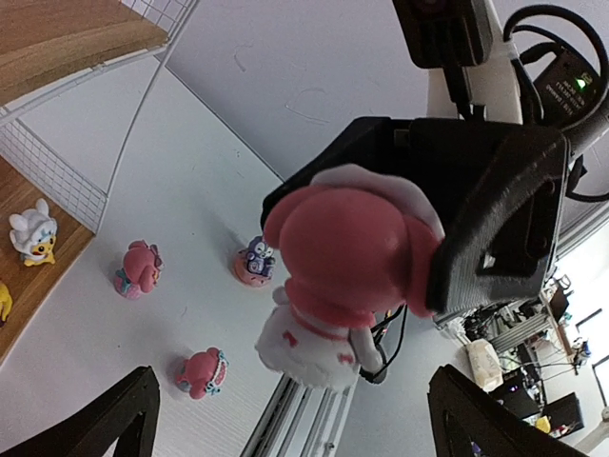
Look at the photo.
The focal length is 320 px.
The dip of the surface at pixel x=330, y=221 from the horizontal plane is 63°.
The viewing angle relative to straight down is 57°.
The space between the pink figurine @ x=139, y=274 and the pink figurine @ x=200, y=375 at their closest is 7.7 cm.
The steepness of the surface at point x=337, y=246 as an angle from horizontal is 73°.
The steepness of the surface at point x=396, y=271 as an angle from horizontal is 49°.
